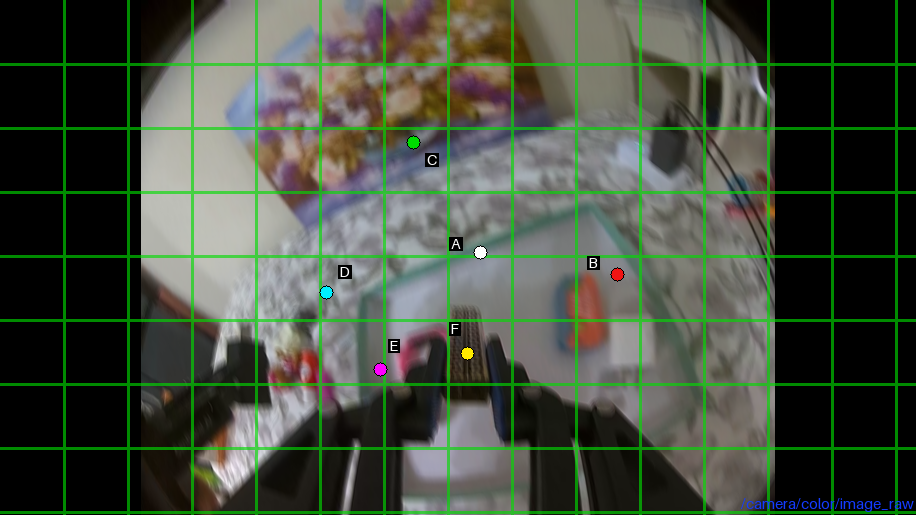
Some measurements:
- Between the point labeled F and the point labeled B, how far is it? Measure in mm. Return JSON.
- {"result_mm": 192}
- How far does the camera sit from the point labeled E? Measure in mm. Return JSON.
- {"result_mm": 249}
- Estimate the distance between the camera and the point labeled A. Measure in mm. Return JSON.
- {"result_mm": 265}
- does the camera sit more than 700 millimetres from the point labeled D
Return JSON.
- {"result": false}
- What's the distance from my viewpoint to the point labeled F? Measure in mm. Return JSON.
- {"result_mm": 106}
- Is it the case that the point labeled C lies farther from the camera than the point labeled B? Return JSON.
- {"result": true}
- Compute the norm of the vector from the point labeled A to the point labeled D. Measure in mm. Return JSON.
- {"result_mm": 264}
